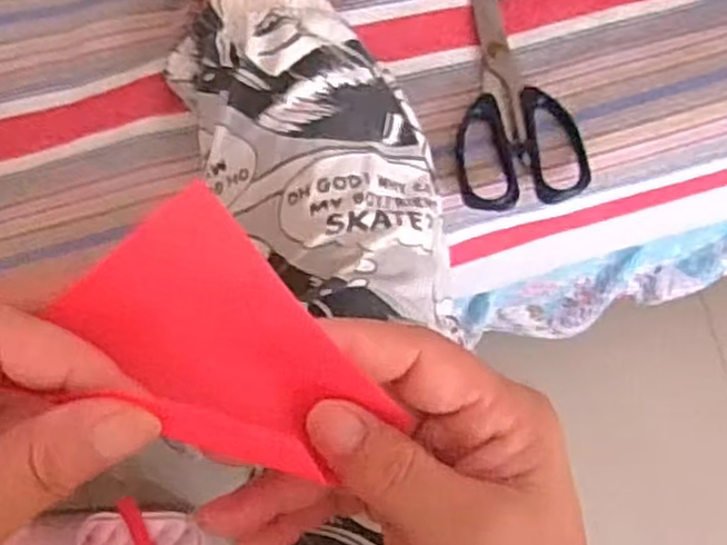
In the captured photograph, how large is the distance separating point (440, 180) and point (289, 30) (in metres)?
0.14

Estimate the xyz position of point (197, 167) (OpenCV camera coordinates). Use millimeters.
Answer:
(-111, -67, 532)

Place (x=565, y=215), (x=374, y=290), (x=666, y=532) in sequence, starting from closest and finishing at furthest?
(x=374, y=290), (x=565, y=215), (x=666, y=532)

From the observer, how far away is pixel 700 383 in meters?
1.09

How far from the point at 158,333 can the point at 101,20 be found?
0.42 m

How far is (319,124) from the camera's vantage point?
18.76 inches

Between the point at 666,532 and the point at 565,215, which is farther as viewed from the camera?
the point at 666,532

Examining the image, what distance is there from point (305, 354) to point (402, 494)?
0.154ft

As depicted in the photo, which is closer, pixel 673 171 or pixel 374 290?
pixel 374 290

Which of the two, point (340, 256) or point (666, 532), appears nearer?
point (340, 256)

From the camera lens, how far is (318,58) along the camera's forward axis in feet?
1.58

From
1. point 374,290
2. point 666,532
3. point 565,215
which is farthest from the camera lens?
point 666,532

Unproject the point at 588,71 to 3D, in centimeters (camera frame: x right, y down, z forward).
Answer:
(14.9, -13.0, 57.2)

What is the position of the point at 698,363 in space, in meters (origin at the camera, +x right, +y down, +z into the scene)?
(0.449, 0.128, 1.097)

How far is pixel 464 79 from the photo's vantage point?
56.1 cm

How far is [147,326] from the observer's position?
215 millimetres

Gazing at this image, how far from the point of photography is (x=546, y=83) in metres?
0.56

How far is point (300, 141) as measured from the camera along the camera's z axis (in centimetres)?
47.1

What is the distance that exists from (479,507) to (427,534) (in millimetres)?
16

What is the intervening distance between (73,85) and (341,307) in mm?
260

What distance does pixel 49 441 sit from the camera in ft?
0.60

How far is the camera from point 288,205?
0.47m

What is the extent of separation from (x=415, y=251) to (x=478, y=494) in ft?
0.93
